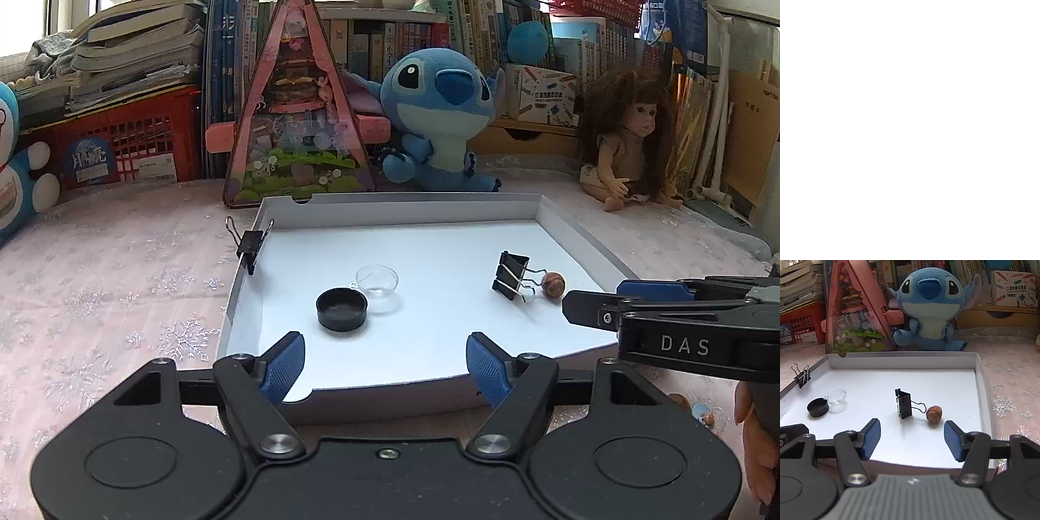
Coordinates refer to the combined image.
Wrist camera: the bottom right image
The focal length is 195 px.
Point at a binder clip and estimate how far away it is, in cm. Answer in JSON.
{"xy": [904, 403], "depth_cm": 23.6}
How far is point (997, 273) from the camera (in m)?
0.42
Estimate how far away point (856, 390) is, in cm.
31.0
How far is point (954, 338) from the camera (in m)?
0.46
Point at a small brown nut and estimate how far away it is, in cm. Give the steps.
Location: (933, 414)
Endpoints: (934, 405), (934, 425)
Size in pixels = 425 − 405 = 20 px
Actual size ≈ 2.4 cm
Distance from the camera = focal length × actual size ÷ size in pixels = 195 × 2.4 ÷ 20 = 23.4 cm
